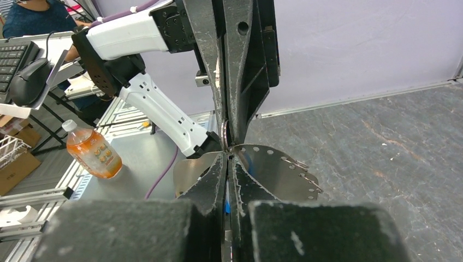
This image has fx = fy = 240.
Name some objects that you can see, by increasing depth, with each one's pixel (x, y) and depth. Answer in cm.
black computer mouse: [28, 85]; 43.4 cm
orange drink bottle: [88, 147]; 63.1 cm
cardboard box: [14, 172]; 211.7 cm
cardboard box: [28, 135]; 243.9 cm

